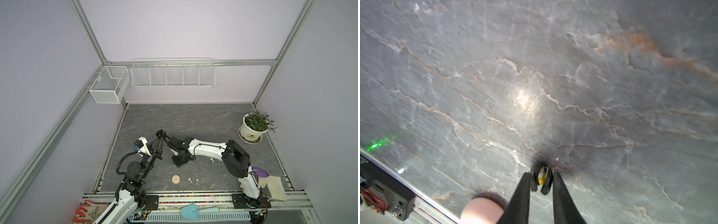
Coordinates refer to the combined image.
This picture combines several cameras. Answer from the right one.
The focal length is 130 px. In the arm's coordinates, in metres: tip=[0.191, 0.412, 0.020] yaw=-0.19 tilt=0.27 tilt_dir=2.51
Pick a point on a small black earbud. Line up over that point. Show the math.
Small black earbud: at (542, 175)
Where the gripper would land: (539, 179)
Gap right in the picture ≈ 0.001 m
Gap up in the picture ≈ 0.003 m
Picture right, in the arm's axes = (cos(yaw), sin(yaw)) = (cos(-0.19), sin(-0.19)) = (0.982, -0.189)
Picture up, in the arm's axes = (-sin(yaw), cos(yaw)) = (0.189, 0.982)
Move = gap right × picture right + gap up × picture up = 0.001 × (0.982, -0.189) + 0.003 × (0.189, 0.982) = (0.002, 0.003) m
Goal = tip + move = (0.191, 0.412) + (0.002, 0.003) = (0.193, 0.415) m
Distance to move = √(0.002² + 0.003²) = 0.004 m
Lined up to begin with (within 0.02 m)? 0.004 < 0.02, so yes
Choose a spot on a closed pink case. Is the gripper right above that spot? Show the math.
Closed pink case: at (482, 210)
Where the gripper would land: (539, 179)
Gap right in the picture ≈ -0.054 m
Gap up in the picture ≈ -0.045 m
Picture right, in the arm's axes = (cos(yaw), sin(yaw)) = (cos(-0.19), sin(-0.19)) = (0.982, -0.189)
Picture up, in the arm's axes = (-sin(yaw), cos(yaw)) = (0.189, 0.982)
Move = gap right × picture right + gap up × picture up = -0.054 × (0.982, -0.189) + (-0.045) × (0.189, 0.982) = (-0.062, -0.034) m
Goal = tip + move = (0.191, 0.412) + (-0.062, -0.034) = (0.129, 0.378) m
Distance to move = √((-0.062)² + (-0.034)²) = 0.071 m
Lined up (within 0.02 m)? 0.071 ≥ 0.02, so no
